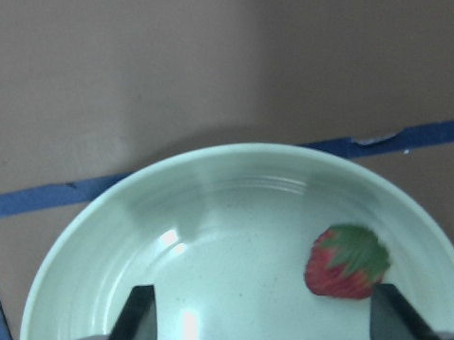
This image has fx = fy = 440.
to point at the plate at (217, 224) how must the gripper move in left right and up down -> left by 1.9 cm, up by 1.8 cm
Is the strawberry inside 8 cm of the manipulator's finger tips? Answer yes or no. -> yes
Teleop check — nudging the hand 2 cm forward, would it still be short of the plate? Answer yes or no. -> yes
